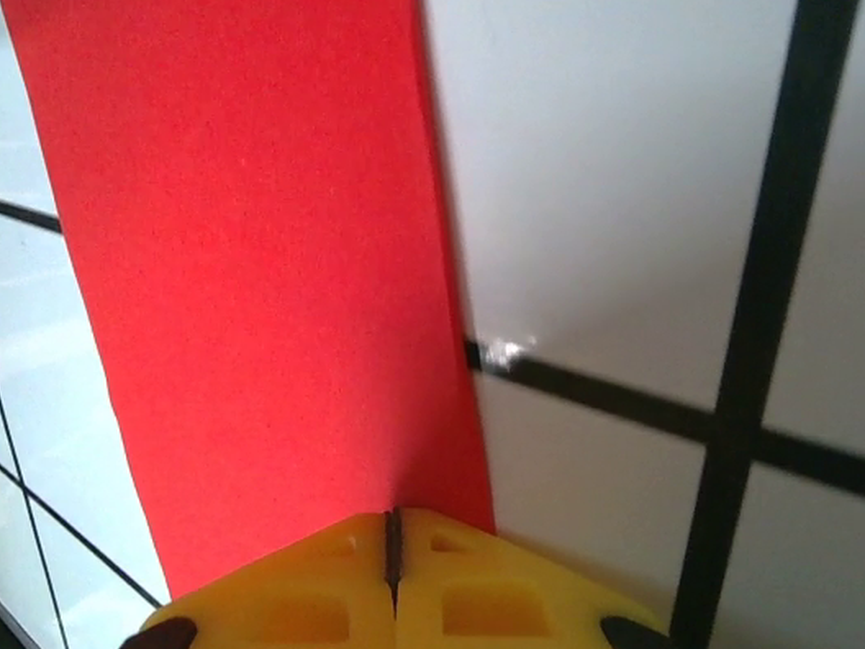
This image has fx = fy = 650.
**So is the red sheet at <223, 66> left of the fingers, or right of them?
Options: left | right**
left

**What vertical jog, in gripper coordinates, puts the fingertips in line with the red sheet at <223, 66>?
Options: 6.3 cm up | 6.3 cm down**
6.3 cm up

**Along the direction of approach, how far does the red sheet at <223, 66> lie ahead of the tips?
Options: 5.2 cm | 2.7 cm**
2.7 cm

